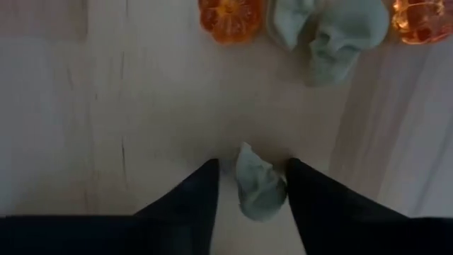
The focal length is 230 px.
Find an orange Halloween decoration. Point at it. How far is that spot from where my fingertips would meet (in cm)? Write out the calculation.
Where the fingertips would meet: pixel (251, 168), depth ≈ 10.9 cm
Orange Halloween decoration: pixel (230, 17), depth ≈ 8.3 cm
Forward = object depth − fingertip depth = 8.3 − 10.9 = -2.6 cm
Right of the fingertips ≈ -1.0 cm
Down from the fingertips ≈ -5.8 cm
Total distance = √(forward² + right² + down²) = √((-2.6)² + (-1.0)² + (-5.8)²) = 6.4 cm
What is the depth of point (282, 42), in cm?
8.7
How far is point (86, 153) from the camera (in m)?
0.105
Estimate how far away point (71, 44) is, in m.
0.091
